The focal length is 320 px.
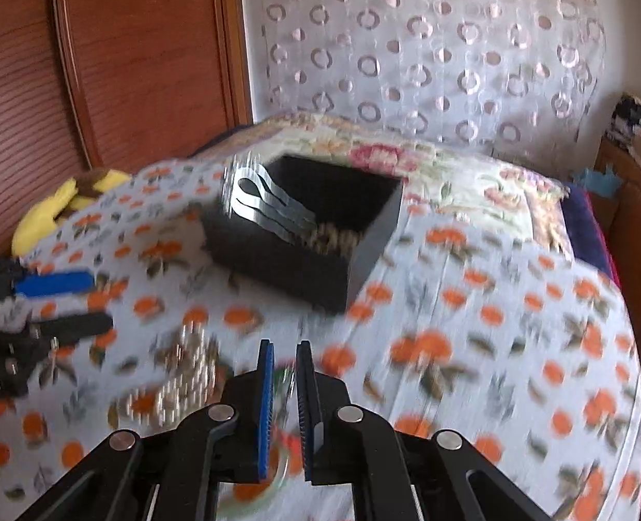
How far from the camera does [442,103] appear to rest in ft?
5.68

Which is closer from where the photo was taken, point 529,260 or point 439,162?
point 529,260

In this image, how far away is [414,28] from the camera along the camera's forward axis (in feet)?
4.88

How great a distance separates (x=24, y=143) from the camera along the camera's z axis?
1.716 feet

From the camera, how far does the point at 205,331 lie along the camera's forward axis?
213 millimetres

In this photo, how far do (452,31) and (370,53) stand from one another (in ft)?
1.80

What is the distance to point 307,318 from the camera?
0.23 metres

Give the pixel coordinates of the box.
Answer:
(307, 238)

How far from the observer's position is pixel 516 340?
206 mm

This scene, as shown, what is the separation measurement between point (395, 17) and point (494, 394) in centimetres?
206.8

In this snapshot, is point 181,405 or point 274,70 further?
point 274,70

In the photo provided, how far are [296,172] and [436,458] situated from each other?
29.0 centimetres

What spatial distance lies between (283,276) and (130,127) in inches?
37.65

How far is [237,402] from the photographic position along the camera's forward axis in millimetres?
81

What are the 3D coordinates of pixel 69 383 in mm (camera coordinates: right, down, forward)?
(-182, 90, 166)

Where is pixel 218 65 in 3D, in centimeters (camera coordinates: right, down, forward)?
(-40.4, -83.4, 111.7)

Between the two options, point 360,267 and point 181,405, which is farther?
point 360,267

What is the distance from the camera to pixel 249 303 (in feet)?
0.77
